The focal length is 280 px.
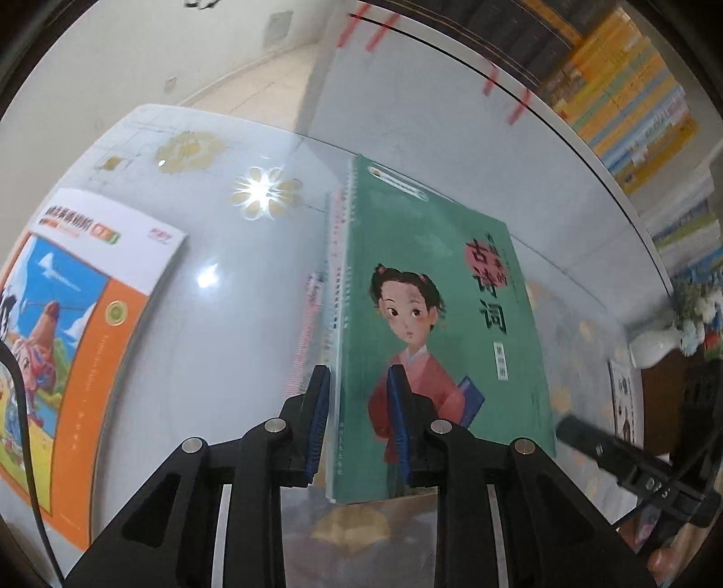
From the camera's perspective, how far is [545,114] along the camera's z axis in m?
0.206

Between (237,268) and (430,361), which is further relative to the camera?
(237,268)

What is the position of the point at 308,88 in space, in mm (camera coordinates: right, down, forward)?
(-56, -241, 245)

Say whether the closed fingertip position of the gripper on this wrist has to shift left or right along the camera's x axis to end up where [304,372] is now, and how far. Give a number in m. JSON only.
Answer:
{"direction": "left", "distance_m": 0.039}

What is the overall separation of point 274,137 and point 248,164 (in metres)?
0.066

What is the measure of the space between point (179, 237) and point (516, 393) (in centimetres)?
30.1

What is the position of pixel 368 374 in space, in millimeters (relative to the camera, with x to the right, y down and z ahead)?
(5, 37, 138)

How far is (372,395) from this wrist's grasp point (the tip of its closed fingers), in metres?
0.015

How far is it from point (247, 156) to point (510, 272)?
30.0 centimetres

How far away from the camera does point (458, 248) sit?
8.26 inches

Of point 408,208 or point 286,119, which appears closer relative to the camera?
point 408,208

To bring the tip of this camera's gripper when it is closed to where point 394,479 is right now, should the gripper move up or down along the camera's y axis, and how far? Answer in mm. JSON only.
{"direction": "down", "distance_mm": 55}

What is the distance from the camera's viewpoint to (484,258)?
0.721 feet

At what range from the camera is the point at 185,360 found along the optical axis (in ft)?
0.547

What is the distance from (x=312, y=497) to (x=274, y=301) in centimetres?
14.9

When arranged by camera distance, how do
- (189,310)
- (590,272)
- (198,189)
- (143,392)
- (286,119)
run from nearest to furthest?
(143,392) → (189,310) → (198,189) → (286,119) → (590,272)

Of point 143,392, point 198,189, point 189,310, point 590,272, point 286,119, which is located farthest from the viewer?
point 590,272

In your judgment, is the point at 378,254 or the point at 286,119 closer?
the point at 378,254

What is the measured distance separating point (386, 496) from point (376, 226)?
161 mm

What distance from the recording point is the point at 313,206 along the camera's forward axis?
0.264m

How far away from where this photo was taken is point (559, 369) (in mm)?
297

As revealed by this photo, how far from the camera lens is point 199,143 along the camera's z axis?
25.3cm

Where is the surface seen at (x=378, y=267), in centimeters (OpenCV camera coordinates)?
(1.2, -2.1, 16.8)

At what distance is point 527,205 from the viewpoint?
0.324m

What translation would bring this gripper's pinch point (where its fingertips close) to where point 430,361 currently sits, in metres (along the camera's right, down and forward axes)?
(0.043, 0.001, 0.028)

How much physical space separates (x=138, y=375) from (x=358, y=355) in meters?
0.159

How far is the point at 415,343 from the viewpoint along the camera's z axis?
0.159 m
